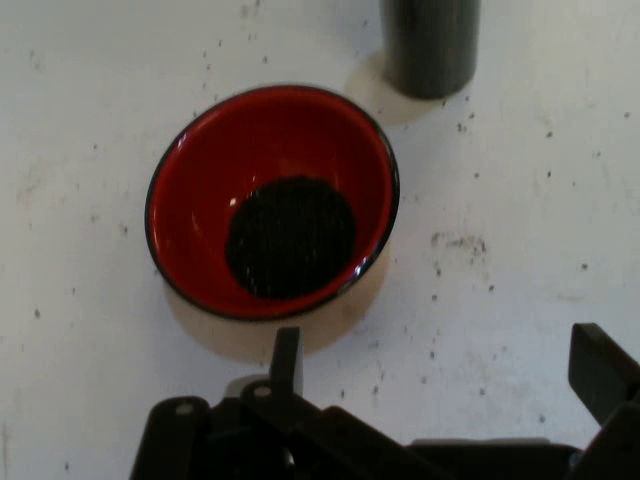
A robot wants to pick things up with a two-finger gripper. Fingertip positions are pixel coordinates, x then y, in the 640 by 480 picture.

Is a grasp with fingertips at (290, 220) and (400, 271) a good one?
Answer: Yes

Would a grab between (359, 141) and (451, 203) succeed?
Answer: No

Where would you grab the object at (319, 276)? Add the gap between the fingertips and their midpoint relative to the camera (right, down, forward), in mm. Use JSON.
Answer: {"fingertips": [[288, 212], [400, 145]], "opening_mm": 86, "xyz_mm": [16, -40, 393]}

